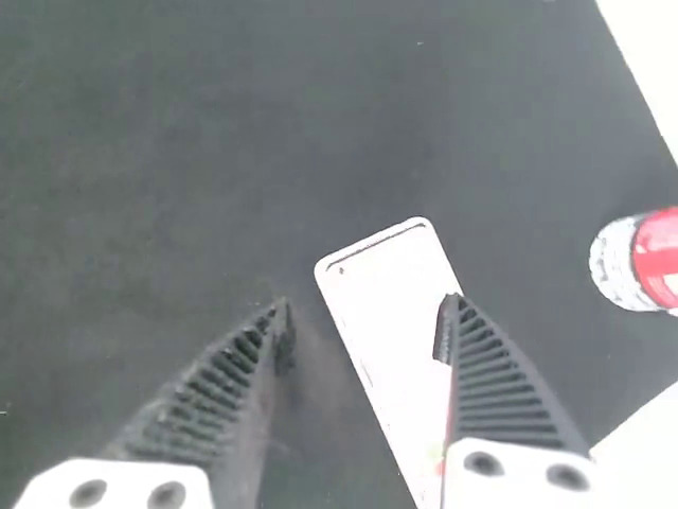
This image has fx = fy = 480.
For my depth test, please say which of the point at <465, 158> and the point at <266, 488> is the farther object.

The point at <465, 158>, by depth.

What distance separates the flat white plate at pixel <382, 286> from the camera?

I'd say 26.7 cm.

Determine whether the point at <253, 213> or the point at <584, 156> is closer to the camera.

That would be the point at <253, 213>.

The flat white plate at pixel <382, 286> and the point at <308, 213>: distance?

About 5.8 cm apart.

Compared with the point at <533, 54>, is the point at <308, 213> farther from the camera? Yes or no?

No

